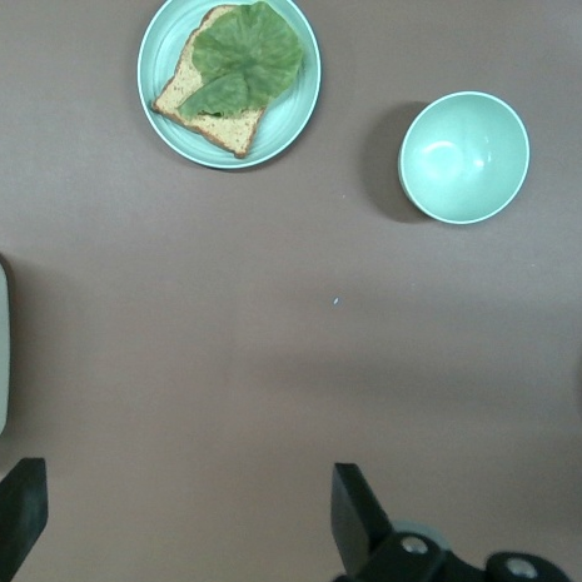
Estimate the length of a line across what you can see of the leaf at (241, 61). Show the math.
Actual span ≈ 14.7 cm
Edge pixels: (180, 113), (287, 24)
Span in pixels = √((287 − 180)² + (113 − 24)²) = 139 px
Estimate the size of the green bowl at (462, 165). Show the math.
Actual span ≈ 13.4 cm
Edge pixels: (420, 113), (509, 202)
Span in pixels = √((509 − 420)² + (202 − 113)²) = 126 px
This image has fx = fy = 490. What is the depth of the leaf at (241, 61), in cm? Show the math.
Depth = focal length × actual span ÷ span in pixels = 490 × 14.7 ÷ 139 = 51.8 cm
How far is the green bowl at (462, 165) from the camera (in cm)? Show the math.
Depth = focal length × actual span ÷ span in pixels = 490 × 13.4 ÷ 126 = 52.1 cm
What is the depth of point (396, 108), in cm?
54.7
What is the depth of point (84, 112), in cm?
55.4
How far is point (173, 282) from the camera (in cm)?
58.2
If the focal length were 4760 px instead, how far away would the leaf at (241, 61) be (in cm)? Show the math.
Depth = focal length × actual span ÷ span in pixels = 4760 × 14.7 ÷ 139 = 503.4 cm
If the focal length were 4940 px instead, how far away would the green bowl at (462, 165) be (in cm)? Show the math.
Depth = focal length × actual span ÷ span in pixels = 4940 × 13.4 ÷ 126 = 525.4 cm
